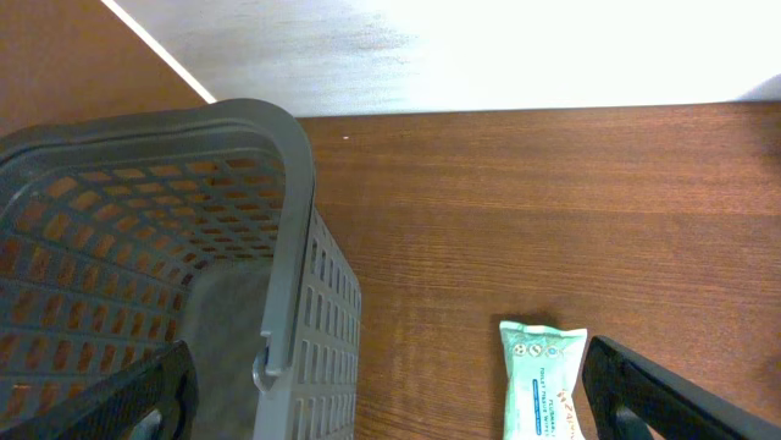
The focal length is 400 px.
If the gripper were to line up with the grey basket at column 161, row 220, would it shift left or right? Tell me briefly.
I'm going with left.
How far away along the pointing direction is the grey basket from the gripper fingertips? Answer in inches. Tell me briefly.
It's 12.0 inches.
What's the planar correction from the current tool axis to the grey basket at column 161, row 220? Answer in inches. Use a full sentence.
It's 9.7 inches left and 4.4 inches down in the gripper's frame.
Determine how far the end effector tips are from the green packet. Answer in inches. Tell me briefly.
13.8 inches.
